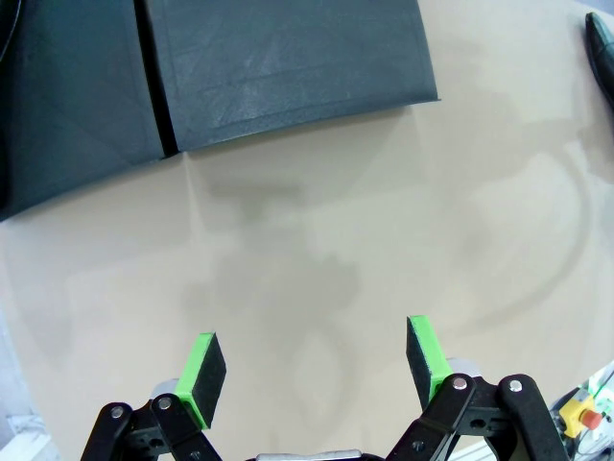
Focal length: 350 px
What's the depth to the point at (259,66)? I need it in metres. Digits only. 0.236
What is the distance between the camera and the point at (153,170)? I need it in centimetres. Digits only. 29.8
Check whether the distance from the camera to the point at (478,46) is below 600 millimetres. yes
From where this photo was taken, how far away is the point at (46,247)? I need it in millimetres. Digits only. 286
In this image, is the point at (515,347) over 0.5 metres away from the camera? no
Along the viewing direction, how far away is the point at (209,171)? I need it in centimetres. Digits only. 30.5
